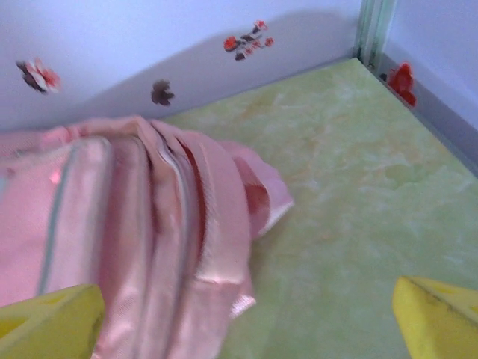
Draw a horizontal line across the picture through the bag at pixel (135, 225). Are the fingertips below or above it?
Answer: below
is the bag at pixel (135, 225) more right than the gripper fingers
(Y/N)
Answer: N
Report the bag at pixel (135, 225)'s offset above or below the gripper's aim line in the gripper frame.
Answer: down by 0.046 m
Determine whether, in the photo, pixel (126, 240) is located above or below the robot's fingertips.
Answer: above
